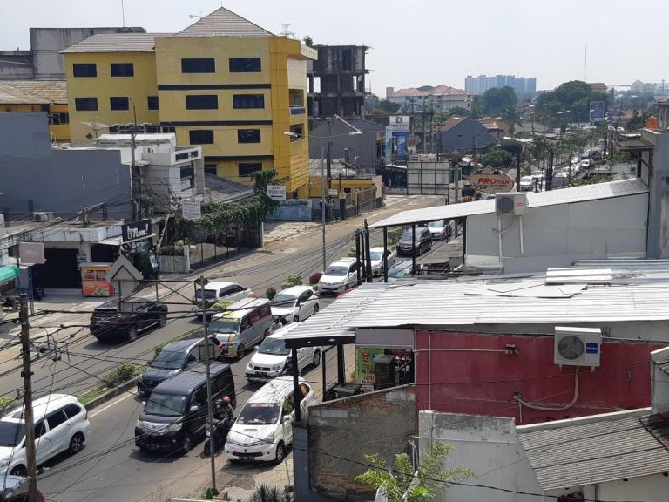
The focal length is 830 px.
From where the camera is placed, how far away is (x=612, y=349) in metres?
11.8

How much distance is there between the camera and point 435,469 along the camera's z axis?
10965 mm

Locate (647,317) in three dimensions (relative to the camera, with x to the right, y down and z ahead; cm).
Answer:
(453, 96, 1205)

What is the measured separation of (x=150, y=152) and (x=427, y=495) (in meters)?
31.0

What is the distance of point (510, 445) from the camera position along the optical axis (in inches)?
442

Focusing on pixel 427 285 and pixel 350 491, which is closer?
pixel 350 491

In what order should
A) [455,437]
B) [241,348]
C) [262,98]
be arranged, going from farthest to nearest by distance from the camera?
[262,98], [241,348], [455,437]

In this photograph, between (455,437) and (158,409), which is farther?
(158,409)

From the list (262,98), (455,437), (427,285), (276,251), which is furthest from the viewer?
(262,98)

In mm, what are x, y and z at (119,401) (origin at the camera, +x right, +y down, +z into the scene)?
(-5339, 3736, 20671)

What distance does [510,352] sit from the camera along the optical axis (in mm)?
12282

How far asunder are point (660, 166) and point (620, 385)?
6649 mm

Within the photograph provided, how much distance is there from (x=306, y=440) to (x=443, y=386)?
2.49 m

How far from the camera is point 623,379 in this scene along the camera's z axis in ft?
38.9

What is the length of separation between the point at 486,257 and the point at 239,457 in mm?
6557

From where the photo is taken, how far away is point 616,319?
478 inches

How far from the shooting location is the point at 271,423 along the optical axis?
54.5 feet

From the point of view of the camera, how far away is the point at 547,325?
12.4m

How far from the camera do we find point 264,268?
37.5m

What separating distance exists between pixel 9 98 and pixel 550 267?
1964 inches

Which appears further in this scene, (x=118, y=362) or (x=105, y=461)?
(x=118, y=362)

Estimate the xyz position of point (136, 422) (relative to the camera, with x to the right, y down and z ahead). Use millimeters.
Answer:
(-4547, 3928, 19080)

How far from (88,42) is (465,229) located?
141ft
